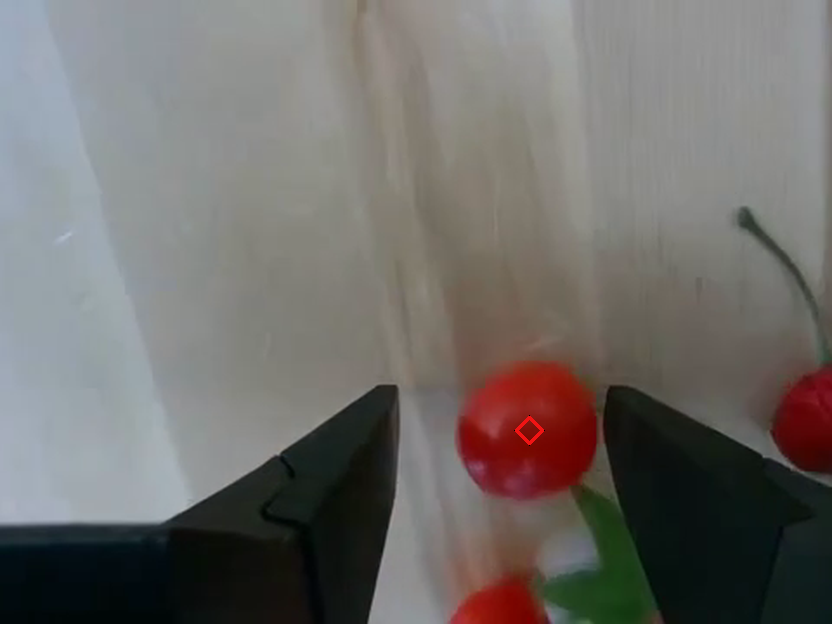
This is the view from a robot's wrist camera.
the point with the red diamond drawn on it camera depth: 4 inches
